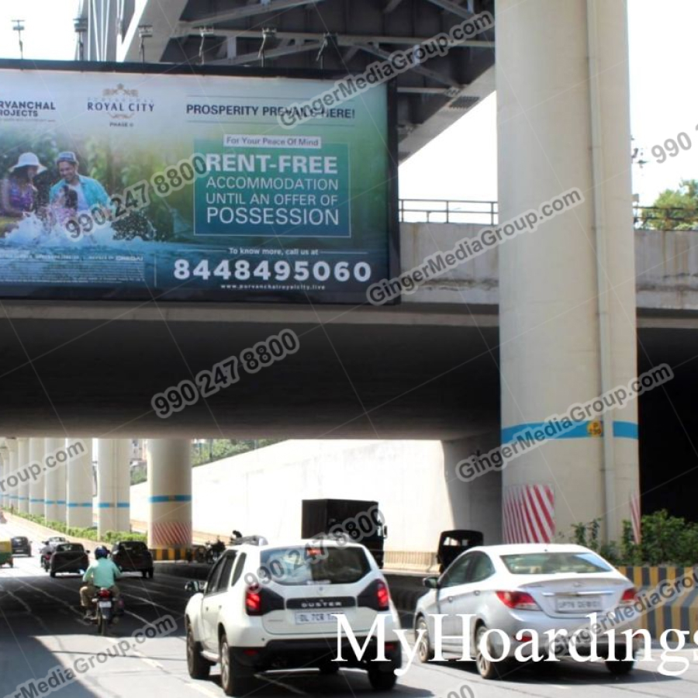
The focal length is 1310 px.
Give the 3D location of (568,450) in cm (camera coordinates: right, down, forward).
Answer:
(420, 196, 2520)

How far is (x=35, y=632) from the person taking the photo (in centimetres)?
2392

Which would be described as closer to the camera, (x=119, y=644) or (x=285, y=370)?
(x=119, y=644)

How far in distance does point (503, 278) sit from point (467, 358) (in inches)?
271

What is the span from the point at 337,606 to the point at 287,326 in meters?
15.5

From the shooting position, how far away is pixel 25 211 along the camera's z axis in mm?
26438

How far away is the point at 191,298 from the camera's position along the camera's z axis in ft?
86.6

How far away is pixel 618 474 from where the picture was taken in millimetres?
25266

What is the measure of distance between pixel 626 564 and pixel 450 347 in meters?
9.59

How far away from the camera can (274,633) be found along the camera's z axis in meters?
13.2

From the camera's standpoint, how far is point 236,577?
14.0 m

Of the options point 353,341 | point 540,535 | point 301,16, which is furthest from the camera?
point 301,16

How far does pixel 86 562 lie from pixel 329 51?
86.7ft

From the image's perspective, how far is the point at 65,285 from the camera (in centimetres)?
2628

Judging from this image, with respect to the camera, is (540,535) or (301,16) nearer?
(540,535)

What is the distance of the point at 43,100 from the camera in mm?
26797

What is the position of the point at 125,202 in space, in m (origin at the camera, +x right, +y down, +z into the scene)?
(-4.58, -3.01, 26.86)

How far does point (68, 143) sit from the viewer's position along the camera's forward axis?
87.8ft

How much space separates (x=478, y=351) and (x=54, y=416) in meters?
19.7

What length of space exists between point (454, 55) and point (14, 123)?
17019 mm

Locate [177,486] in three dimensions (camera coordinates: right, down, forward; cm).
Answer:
(-997, 803, 7656)

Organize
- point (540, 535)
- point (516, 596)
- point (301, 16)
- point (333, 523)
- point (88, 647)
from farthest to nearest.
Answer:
1. point (333, 523)
2. point (301, 16)
3. point (540, 535)
4. point (88, 647)
5. point (516, 596)

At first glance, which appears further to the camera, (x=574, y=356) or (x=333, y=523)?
(x=333, y=523)
